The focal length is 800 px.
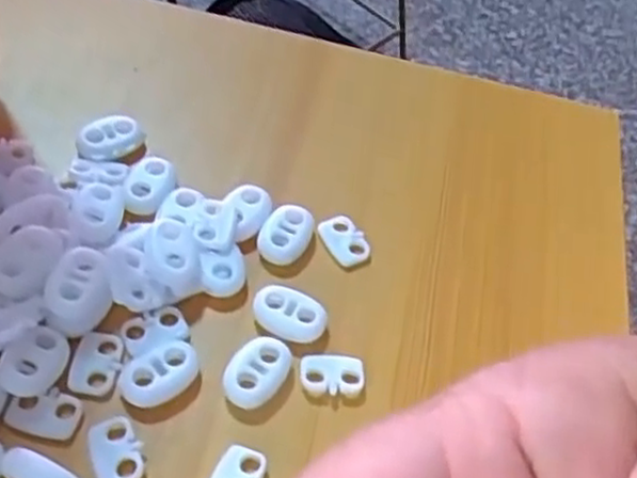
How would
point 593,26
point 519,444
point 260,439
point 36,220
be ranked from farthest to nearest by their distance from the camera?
point 593,26, point 36,220, point 260,439, point 519,444

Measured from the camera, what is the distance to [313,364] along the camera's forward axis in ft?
0.753

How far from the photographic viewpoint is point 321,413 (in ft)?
0.733

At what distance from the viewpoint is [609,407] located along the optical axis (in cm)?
12.0

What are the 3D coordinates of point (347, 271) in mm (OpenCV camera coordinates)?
(9, 10, 255)

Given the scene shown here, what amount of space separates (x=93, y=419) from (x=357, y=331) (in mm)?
79

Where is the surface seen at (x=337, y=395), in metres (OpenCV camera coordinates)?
(0.005, 0.044, 0.224)

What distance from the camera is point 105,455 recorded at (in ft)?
0.676

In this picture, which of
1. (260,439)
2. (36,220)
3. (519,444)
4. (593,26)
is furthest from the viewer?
(593,26)

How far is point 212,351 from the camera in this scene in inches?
9.06

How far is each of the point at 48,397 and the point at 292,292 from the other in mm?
73

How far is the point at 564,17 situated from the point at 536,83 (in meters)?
0.215

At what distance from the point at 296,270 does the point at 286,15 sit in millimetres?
489

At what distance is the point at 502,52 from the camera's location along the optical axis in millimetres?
1239

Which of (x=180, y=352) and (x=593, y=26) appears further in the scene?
(x=593, y=26)

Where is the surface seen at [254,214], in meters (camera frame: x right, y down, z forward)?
(-0.020, -0.008, 0.256)

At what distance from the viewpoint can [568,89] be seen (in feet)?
3.929

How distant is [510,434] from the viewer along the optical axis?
11.8 centimetres

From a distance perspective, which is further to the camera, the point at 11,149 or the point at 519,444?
the point at 11,149

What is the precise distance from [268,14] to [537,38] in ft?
2.355

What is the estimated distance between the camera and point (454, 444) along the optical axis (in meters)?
0.117

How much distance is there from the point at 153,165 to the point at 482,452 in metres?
0.175

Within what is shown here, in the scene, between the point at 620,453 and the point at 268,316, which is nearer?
the point at 620,453
